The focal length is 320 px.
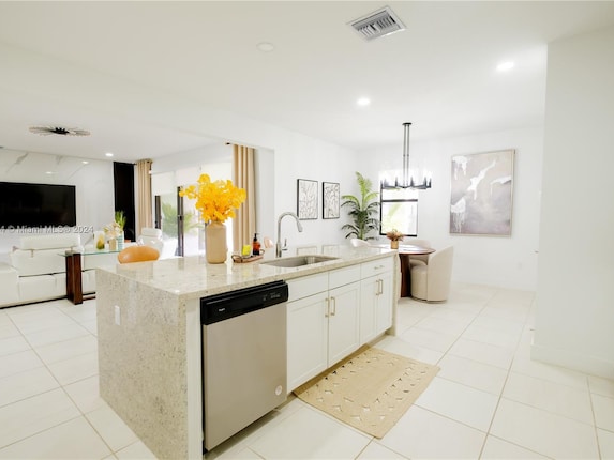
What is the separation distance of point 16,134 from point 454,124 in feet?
23.8

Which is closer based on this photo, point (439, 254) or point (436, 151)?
point (439, 254)

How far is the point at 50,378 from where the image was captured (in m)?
2.43

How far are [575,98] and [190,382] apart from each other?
10.9 feet

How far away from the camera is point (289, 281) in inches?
80.1

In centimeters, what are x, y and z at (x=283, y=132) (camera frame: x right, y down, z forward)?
(-39, -160, 531)

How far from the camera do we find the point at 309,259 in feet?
9.30

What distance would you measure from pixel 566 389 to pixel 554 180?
5.21 ft

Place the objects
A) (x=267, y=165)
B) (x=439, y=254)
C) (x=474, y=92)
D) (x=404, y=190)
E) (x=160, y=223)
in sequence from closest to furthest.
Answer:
(x=474, y=92)
(x=439, y=254)
(x=267, y=165)
(x=404, y=190)
(x=160, y=223)

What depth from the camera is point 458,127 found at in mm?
5212

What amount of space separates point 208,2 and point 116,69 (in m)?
1.46

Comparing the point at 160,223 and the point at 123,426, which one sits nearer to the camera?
the point at 123,426

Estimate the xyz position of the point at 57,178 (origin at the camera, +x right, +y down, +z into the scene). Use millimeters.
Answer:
(-5831, -1211, 7426)

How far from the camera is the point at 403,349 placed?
303cm

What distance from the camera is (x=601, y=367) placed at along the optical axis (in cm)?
256

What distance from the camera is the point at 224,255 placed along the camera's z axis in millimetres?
2335

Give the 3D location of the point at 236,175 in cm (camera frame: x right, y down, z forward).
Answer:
(-126, -96, 573)

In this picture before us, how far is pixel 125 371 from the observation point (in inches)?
74.2

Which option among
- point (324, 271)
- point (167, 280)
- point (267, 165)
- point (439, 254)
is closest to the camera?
point (167, 280)

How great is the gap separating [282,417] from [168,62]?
3.08 metres

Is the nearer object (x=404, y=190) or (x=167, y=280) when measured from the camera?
(x=167, y=280)

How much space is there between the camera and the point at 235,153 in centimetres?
574

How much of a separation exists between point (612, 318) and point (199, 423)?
3.01m
